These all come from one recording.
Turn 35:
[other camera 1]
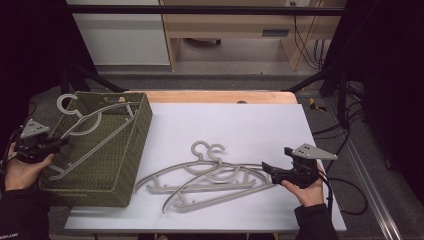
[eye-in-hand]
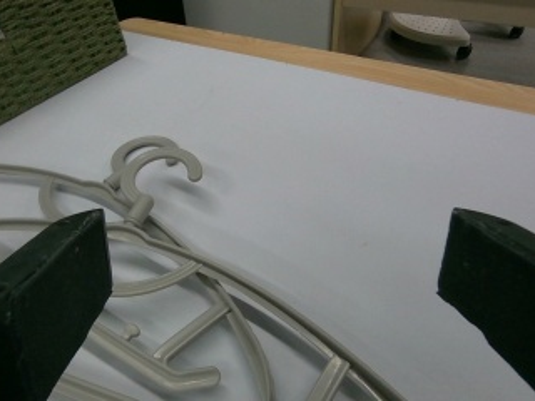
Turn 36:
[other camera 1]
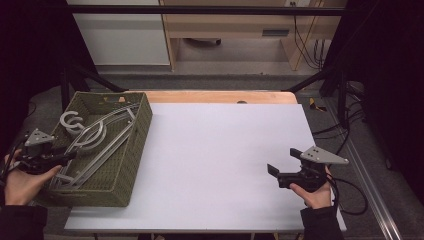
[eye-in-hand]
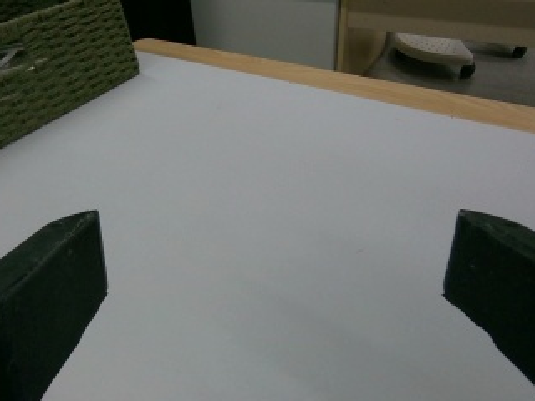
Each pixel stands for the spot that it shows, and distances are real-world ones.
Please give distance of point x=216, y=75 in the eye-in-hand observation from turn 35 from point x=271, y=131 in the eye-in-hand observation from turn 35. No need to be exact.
Roughly 14 cm.
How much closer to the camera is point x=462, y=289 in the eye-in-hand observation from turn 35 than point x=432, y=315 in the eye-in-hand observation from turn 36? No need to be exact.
15 cm.
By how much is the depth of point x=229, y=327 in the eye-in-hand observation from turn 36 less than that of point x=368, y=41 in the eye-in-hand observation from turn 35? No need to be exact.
160 cm.
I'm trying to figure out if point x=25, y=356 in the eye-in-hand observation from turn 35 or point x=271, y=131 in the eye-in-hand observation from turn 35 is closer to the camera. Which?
Point x=25, y=356 in the eye-in-hand observation from turn 35.
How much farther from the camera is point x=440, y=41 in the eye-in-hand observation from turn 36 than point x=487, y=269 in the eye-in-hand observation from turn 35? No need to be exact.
166 cm.
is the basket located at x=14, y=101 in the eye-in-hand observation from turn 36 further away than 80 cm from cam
Nope.
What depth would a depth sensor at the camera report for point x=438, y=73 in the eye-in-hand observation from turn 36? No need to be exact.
Roughly 177 cm.
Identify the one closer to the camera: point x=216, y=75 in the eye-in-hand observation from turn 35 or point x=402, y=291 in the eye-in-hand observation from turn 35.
Point x=402, y=291 in the eye-in-hand observation from turn 35.
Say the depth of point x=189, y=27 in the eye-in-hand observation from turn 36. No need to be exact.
Roughly 152 cm.
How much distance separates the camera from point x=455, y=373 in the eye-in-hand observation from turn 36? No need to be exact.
Roughly 21 cm.
